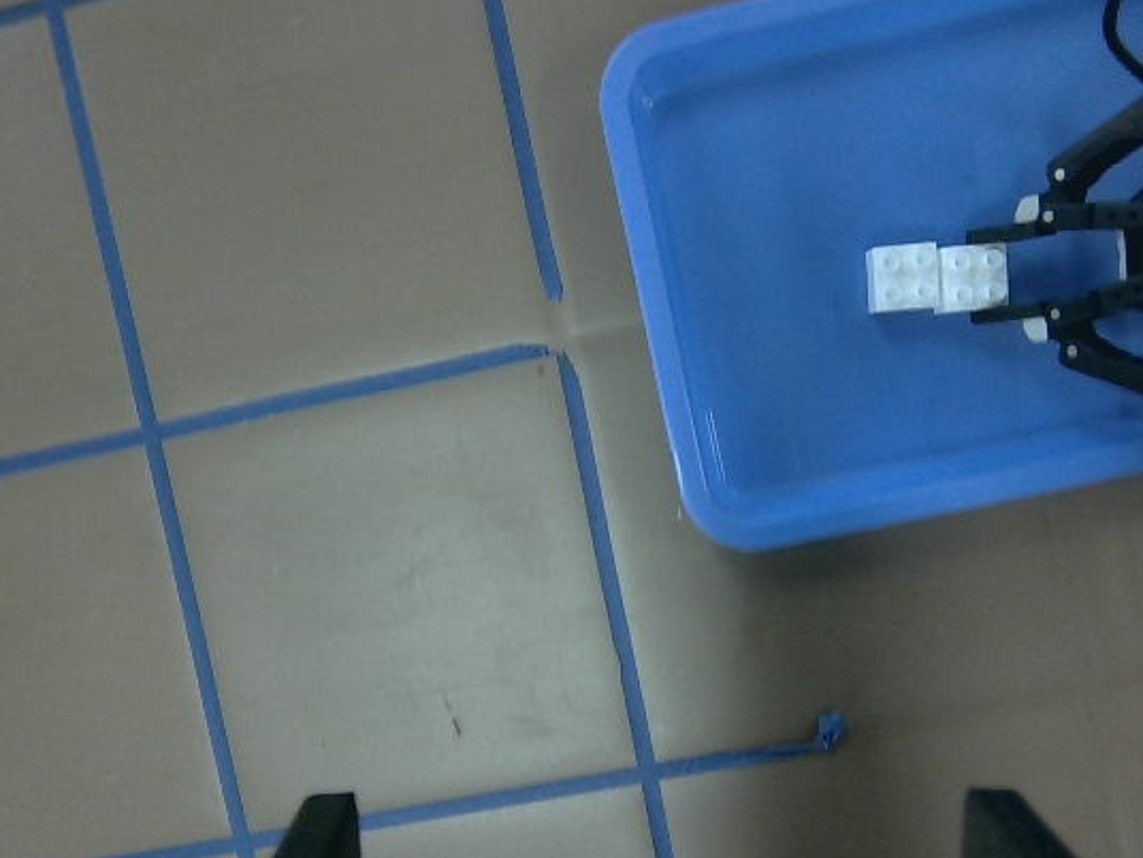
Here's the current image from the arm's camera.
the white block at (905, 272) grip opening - 34 mm
